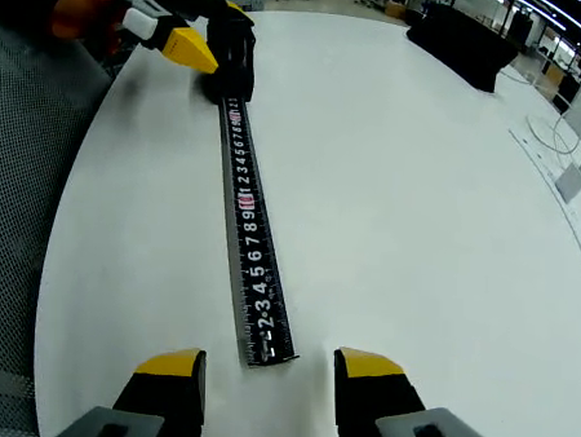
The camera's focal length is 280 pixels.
Work out how far the tape measure at (266, 339) is from the camera's viewpoint. (Unit: cm) Number only.
13.3
Give your best guess for how wide the tape measure at (266, 339) is. (Unit: cm) Number only.
2.8
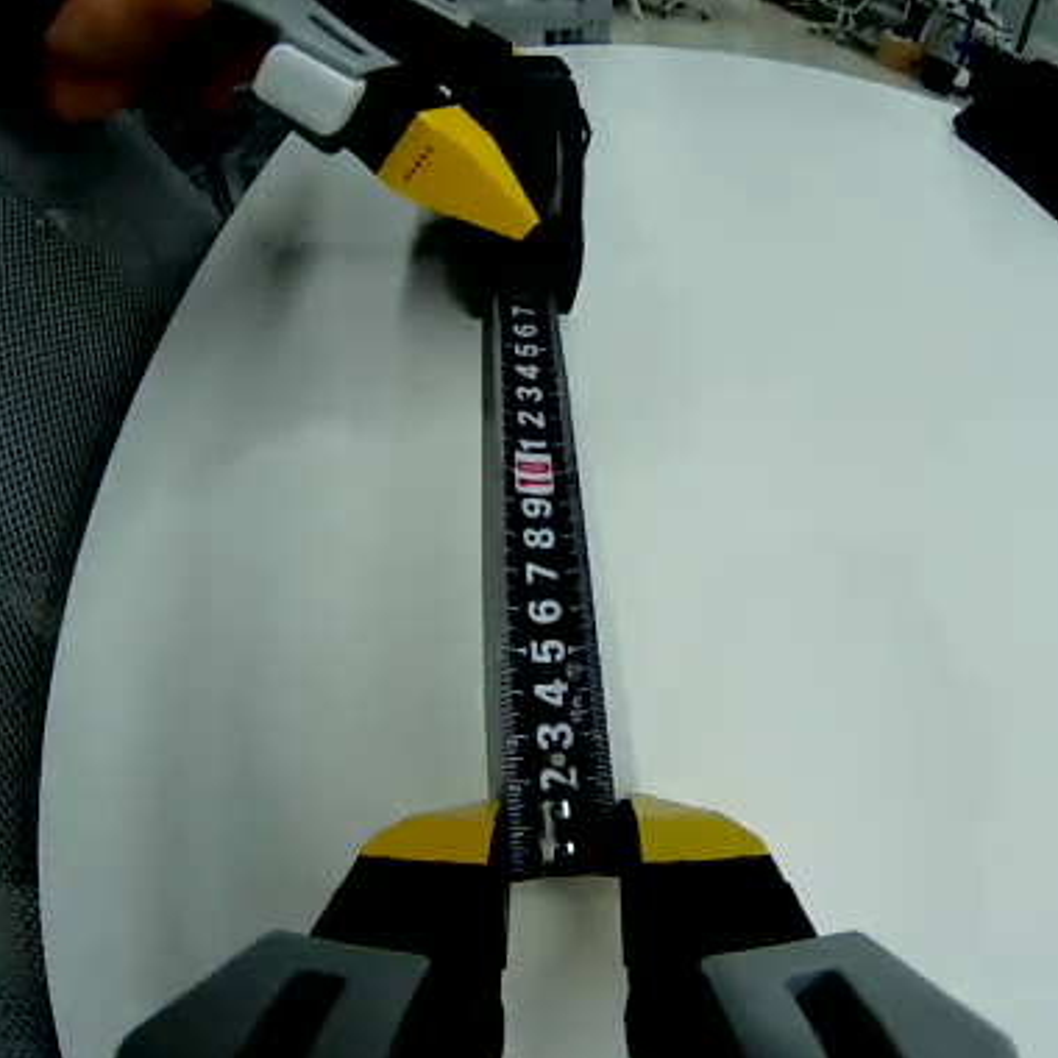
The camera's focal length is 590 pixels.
Work out how far the tape measure at (558, 786) is from the camera's viewpoint. (Unit: cm) Number only.
11.5
